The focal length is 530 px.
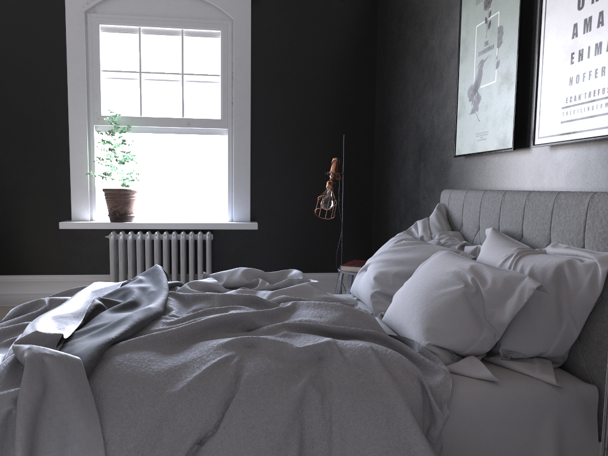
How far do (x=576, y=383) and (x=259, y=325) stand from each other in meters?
1.30

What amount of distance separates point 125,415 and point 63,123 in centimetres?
459

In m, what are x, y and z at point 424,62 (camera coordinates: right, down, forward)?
(1.00, -1.46, 4.36)

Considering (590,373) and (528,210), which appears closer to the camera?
(590,373)

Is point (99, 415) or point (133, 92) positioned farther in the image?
point (133, 92)

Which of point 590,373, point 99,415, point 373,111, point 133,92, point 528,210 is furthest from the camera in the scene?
point 373,111

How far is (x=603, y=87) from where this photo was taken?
7.15ft

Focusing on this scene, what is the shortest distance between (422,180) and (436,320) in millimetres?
2439

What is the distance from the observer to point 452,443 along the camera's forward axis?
1.92m

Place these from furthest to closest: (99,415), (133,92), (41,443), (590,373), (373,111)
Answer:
1. (373,111)
2. (133,92)
3. (590,373)
4. (99,415)
5. (41,443)

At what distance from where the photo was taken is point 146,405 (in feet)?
5.68

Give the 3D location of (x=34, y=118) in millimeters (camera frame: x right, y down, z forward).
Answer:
(-2779, -1239, 5433)

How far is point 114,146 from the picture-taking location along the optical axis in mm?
5475

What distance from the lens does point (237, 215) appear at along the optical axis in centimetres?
567

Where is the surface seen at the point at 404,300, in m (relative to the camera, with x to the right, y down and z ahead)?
(0.46, 0.28, 2.40)

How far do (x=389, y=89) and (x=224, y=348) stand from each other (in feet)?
13.2

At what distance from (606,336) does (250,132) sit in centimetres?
439

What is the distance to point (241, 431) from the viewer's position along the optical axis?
5.65 ft

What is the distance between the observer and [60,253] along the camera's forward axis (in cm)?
560

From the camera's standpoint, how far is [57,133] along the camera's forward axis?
548 centimetres

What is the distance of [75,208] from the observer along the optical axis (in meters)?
5.44

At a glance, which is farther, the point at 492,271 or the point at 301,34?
the point at 301,34

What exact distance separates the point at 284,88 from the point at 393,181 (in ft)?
5.31
